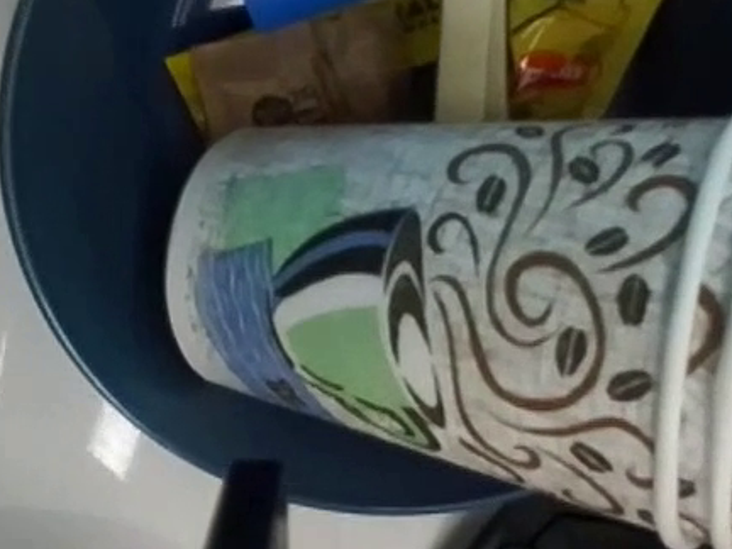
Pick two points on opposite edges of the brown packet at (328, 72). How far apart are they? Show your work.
True span ≈ 4.9 cm
Edges: (199, 96), (406, 58)
Span in pixels = √((406 - 199)² + (96 - 58)²) = 210 px
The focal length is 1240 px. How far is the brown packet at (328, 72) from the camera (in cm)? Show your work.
Depth = focal length × true span / span in pixels = 1240 × 4.9 / 210 = 28.9 cm
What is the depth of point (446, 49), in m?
0.260
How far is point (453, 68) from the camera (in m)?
0.263
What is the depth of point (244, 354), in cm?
26.1
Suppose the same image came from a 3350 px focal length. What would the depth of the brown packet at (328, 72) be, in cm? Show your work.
Depth = focal length × true span / span in pixels = 3350 × 4.9 / 210 = 78.2 cm
